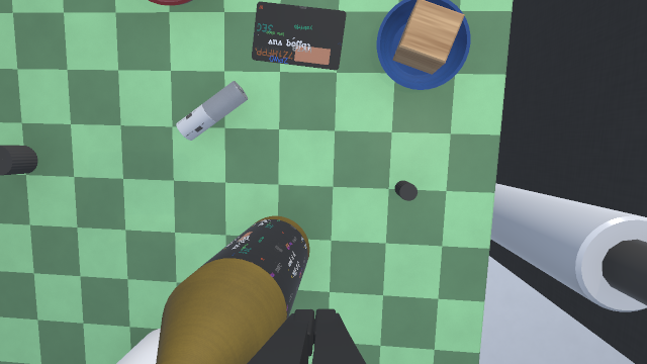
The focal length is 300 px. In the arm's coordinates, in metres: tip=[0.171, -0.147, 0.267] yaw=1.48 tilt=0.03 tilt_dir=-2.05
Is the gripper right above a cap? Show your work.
Cap: at (405, 190)
Spot straight below the gripper: (334, 212)
Offset right in the picture ≈ 0.065 m
Offset up in the picture ≈ 0.024 m
Picture right, in the arm's axes = (cos(yaw), sin(yaw)) = (cos(1.48), sin(1.48)) = (0.091, 0.996)
Picture up, in the arm's axes = (-sin(yaw), cos(yaw)) = (-0.996, 0.091)
Move = offset right × picture right + offset up × picture up = 0.065 × (0.091, 0.996) + 0.024 × (-0.996, 0.091) = (-0.018, 0.067) m
New position = tip + move = (0.171, -0.147) + (-0.018, 0.067) = (0.153, -0.080) m
Distance to move = √((-0.018)² + 0.067²) = 0.069 m
Lined up (within 0.02 m)? 0.069 ≥ 0.02, so no
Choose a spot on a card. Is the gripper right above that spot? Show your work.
Card: at (298, 35)
Spot straight below the gripper: (334, 212)
Offset right in the picture ≈ -0.029 m
Offset up in the picture ≈ 0.172 m
Picture right, in the arm's axes = (cos(yaw), sin(yaw)) = (cos(1.48), sin(1.48)) = (0.091, 0.996)
Picture up, in the arm's axes = (-sin(yaw), cos(yaw)) = (-0.996, 0.091)
Move = offset right × picture right + offset up × picture up = -0.029 × (0.091, 0.996) + 0.172 × (-0.996, 0.091) = (-0.174, -0.013) m
New position = tip + move = (0.171, -0.147) + (-0.174, -0.013) = (-0.003, -0.160) m
Distance to move = √((-0.174)² + (-0.013)²) = 0.174 m
Lined up (within 0.02 m)? 0.174 ≥ 0.02, so no
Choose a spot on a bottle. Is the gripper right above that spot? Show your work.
Bottle: at (236, 297)
Spot straight below the gripper: (334, 212)
Offset right in the picture ≈ -0.047 m
Offset up in the picture ≈ -0.013 m
Picture right, in the arm's axes = (cos(yaw), sin(yaw)) = (cos(1.48), sin(1.48)) = (0.091, 0.996)
Picture up, in the arm's axes = (-sin(yaw), cos(yaw)) = (-0.996, 0.091)
Move = offset right × picture right + offset up × picture up = -0.047 × (0.091, 0.996) + (-0.013) × (-0.996, 0.091) = (0.009, -0.048) m
New position = tip + move = (0.171, -0.147) + (0.009, -0.048) = (0.180, -0.195) m
Distance to move = √(0.009² + (-0.048)²) = 0.049 m
Lined up (within 0.02 m)? 0.049 ≥ 0.02, so no
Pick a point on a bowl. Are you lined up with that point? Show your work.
Bowl: at (407, 72)
Spot straight below the gripper: (334, 212)
Offset right in the picture ≈ 0.072 m
Offset up in the picture ≈ 0.132 m
Picture right, in the arm's axes = (cos(yaw), sin(yaw)) = (cos(1.48), sin(1.48)) = (0.091, 0.996)
Picture up, in the arm's axes = (-sin(yaw), cos(yaw)) = (-0.996, 0.091)
Move = offset right × picture right + offset up × picture up = 0.072 × (0.091, 0.996) + 0.132 × (-0.996, 0.091) = (-0.125, 0.084) m
New position = tip + move = (0.171, -0.147) + (-0.125, 0.084) = (0.046, -0.063) m
Distance to move = √((-0.125)² + 0.084²) = 0.151 m
Lined up (within 0.02 m)? 0.151 ≥ 0.02, so no
